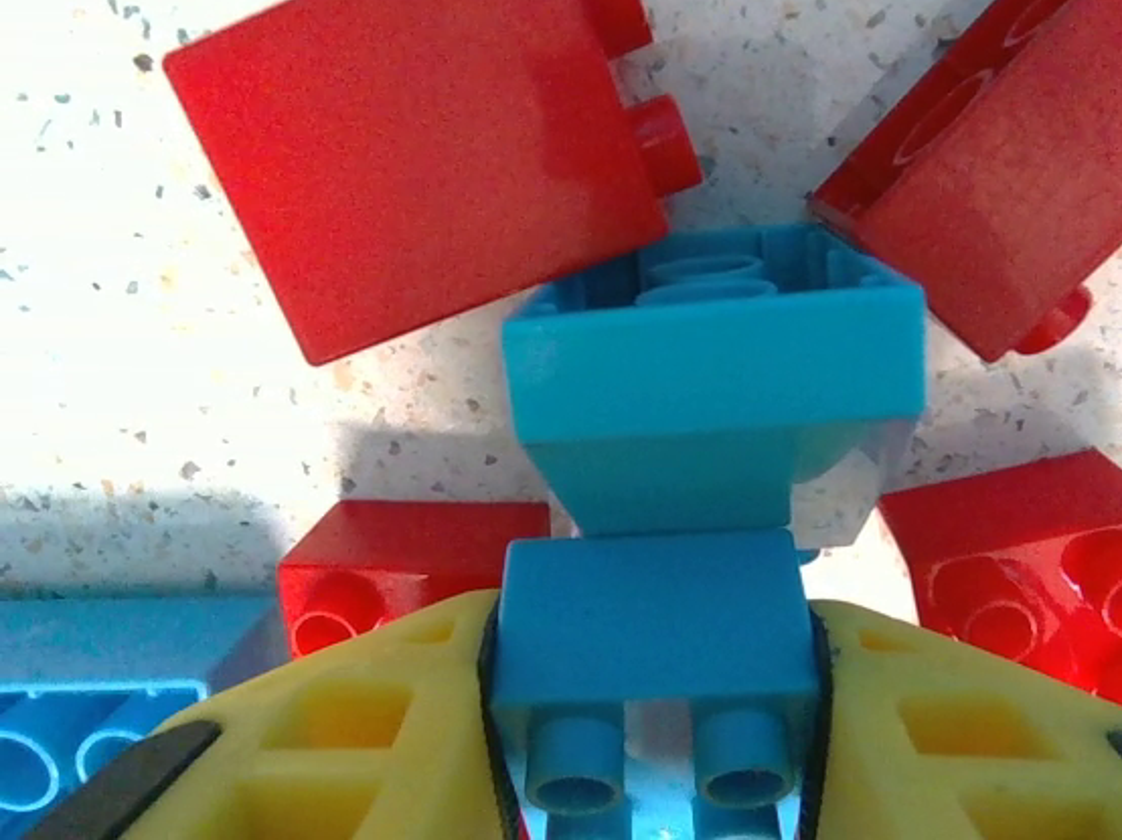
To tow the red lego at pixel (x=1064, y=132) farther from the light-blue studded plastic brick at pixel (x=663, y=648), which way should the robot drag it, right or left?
right
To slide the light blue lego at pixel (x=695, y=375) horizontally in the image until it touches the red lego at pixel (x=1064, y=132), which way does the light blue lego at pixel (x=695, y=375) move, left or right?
right
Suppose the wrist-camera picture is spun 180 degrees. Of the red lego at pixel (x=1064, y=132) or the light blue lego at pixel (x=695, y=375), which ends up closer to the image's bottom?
the red lego
